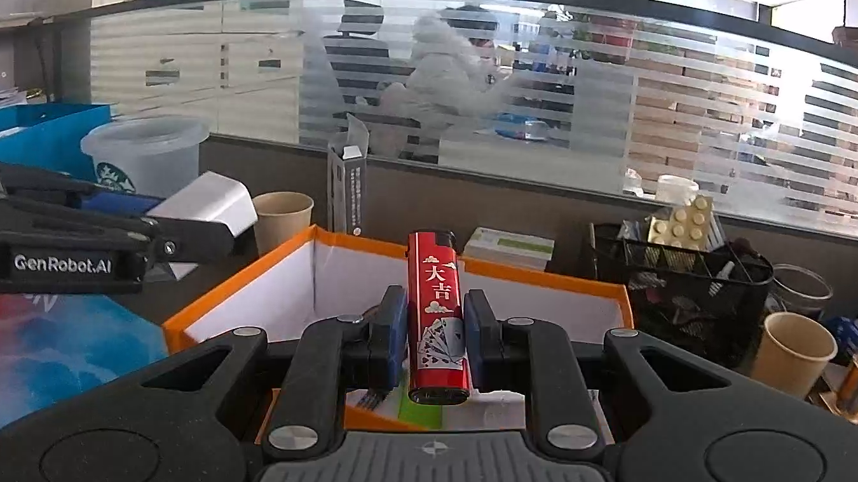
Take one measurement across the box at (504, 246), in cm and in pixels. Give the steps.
True size ≈ 9.2 cm
Endpoints: (469, 240), (551, 256)
Apparent size = √((551 - 469)² + (256 - 240)²) = 84 px
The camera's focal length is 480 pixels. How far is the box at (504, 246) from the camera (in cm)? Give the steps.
Distance = focal length · true size / apparent size = 480 · 9.2 / 84 = 52.6 cm
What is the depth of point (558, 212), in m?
0.522
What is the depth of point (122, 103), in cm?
72.4
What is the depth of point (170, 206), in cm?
19.3
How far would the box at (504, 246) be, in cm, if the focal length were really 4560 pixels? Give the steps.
Distance = focal length · true size / apparent size = 4560 · 9.2 / 84 = 499.4 cm
